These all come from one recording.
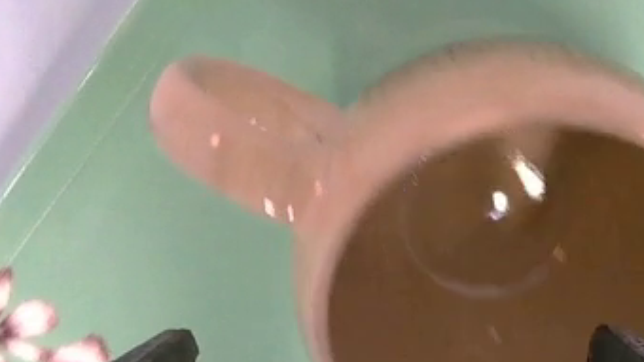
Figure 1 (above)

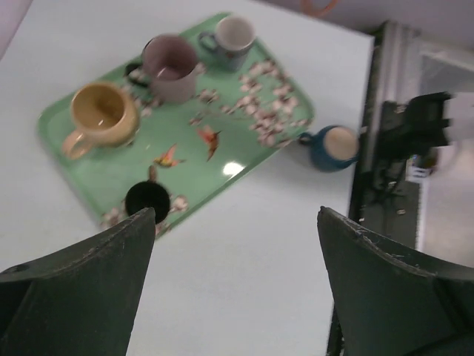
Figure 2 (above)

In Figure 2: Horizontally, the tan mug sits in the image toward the left.
